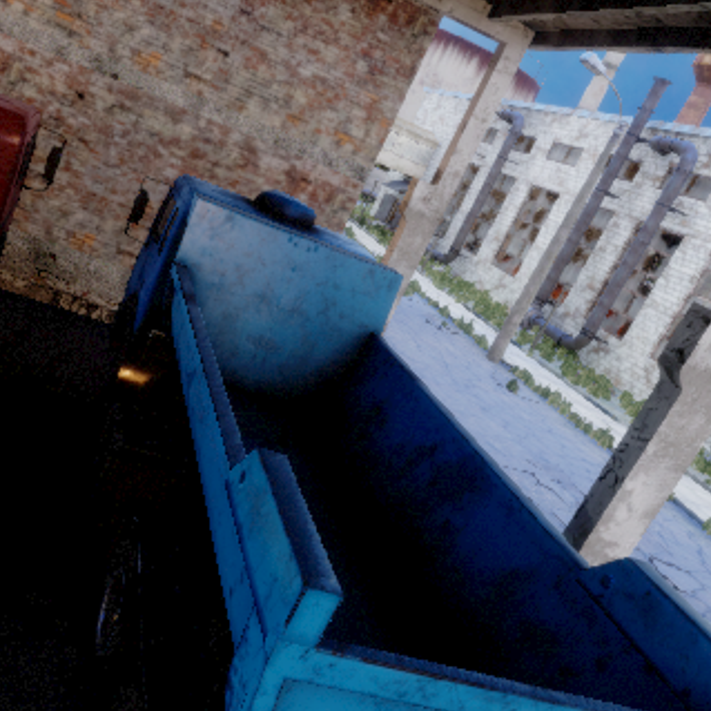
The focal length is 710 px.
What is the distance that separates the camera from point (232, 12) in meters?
11.9

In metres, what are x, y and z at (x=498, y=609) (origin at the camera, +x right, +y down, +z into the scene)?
(0.99, 1.87, 5.82)

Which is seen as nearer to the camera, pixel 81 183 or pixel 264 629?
pixel 264 629

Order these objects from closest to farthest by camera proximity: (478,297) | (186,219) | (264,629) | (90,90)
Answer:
(264,629), (186,219), (90,90), (478,297)

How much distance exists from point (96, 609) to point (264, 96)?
9458 millimetres

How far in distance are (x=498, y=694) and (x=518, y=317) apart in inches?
923

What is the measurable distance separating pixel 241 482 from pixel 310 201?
1043 cm

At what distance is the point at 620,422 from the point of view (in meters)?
26.6

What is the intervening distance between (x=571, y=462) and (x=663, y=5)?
41.5 ft

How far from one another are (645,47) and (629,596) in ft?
27.5

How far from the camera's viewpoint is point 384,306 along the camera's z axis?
9182 mm

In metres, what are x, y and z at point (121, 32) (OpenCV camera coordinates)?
(-4.04, -5.61, 11.40)

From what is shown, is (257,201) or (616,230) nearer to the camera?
(257,201)

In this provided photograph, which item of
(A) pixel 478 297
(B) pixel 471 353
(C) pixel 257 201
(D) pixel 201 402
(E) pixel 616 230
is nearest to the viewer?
(D) pixel 201 402

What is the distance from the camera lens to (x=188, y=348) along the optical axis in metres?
6.64

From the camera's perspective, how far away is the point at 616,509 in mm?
8155

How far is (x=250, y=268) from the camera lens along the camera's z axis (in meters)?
8.39

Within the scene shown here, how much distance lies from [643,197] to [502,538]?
32.9 m

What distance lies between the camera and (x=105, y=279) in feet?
42.9

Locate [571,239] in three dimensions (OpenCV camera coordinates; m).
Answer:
(10.07, -5.81, 36.96)

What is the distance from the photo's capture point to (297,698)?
3352 mm

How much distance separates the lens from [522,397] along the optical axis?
2370 cm

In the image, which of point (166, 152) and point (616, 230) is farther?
point (616, 230)
